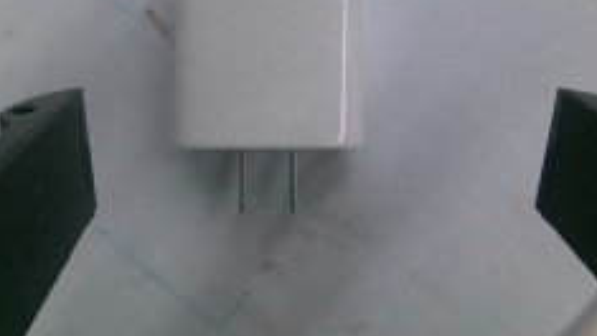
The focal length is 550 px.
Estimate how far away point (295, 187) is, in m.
0.154
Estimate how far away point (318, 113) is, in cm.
13.1
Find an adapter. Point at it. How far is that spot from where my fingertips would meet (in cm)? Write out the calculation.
Where the fingertips would meet: pixel (316, 143), depth ≈ 11.2 cm
Adapter: pixel (268, 29), depth ≈ 13.4 cm
Ahead = object depth - fingertip depth = 13.4 - 11.2 = 2.2 cm
Right of the fingertips ≈ -1.0 cm
Down from the fingertips ≈ -2.6 cm
Total distance = sqrt(ahead^2 + right^2 + down^2) = sqrt(2.2^2 + (-1.0)^2 + (-2.6)^2) = 3.5 cm
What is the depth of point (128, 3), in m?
0.163
